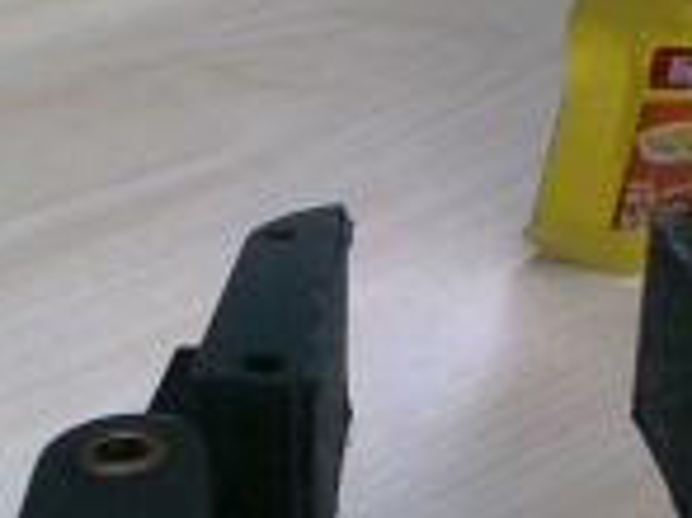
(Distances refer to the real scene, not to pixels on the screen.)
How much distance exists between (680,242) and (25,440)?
108 millimetres

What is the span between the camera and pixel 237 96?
212 mm

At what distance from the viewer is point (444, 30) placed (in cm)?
22.8

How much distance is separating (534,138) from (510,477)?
7.7 cm

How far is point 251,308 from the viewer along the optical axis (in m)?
0.09

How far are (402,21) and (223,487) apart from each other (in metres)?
0.17

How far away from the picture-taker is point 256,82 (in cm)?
21.5

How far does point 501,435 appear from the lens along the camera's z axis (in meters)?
0.17

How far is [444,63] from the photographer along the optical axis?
0.22m

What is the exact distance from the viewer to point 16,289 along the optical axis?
0.18 meters

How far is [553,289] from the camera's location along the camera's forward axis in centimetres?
18.4

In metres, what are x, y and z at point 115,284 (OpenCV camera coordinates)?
(-0.040, 0.005, 0.182)

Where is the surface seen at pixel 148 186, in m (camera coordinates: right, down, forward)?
(-0.036, -0.013, 0.196)

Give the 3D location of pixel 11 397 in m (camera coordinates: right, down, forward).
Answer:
(-0.053, 0.022, 0.167)

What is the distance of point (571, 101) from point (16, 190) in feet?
0.34

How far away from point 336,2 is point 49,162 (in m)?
0.07

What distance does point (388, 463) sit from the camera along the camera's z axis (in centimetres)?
16.1

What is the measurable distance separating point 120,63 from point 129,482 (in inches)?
6.27
